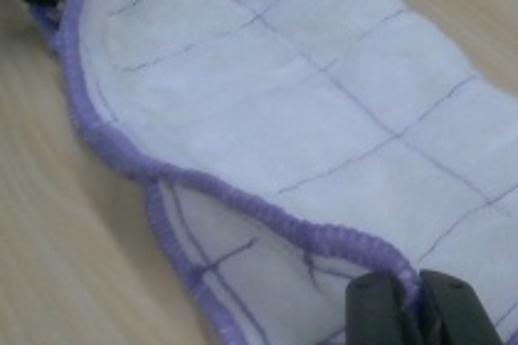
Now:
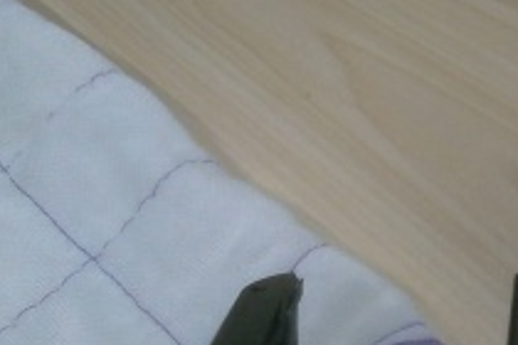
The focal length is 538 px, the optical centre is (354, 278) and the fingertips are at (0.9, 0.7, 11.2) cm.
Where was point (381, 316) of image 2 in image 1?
out of view
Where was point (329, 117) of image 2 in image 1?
out of view
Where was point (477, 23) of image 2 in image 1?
out of view
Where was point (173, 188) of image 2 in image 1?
[468, 91]
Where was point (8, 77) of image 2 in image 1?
[330, 5]
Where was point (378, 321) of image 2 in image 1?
out of view
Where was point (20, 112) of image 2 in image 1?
[338, 31]
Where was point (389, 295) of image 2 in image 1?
out of view
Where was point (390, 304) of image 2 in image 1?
out of view
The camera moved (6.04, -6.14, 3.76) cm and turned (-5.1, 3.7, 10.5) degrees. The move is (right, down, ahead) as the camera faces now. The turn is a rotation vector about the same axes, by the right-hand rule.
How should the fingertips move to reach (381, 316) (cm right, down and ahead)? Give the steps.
In image 1: out of view, so can't triangulate
Depth by eye ~ 11.7 cm
Right of the camera = (x - centre x) * depth / focal length = (381 - 354) * 11.7 / 538 = 0.6 cm
Down from the camera = (y - centre y) * depth / focal length = (316 - 278) * 11.7 / 538 = 0.8 cm
Offset = (right, down, depth) - fingertips = (0.6, 0.8, 11.7) - (0.9, 0.7, 11.2) = (-0.3, 0.1, 0.5) cm
Would the fingertips close on that exact spot? yes
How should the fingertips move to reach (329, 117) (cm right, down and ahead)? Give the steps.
In image 1: out of view, so can't triangulate
Depth by eye ~ 17.2 cm
Right of the camera = (x - centre x) * depth / focal length = (329 - 354) * 17.2 / 538 = -0.8 cm
Down from the camera = (y - centre y) * depth / focal length = (117 - 278) * 17.2 / 538 = -5.1 cm
Offset = (right, down, depth) - fingertips = (-0.8, -5.1, 17.2) - (0.9, 0.7, 11.2) = (-1.7, -5.8, 6.0) cm
Would the fingertips close on that exact spot? no
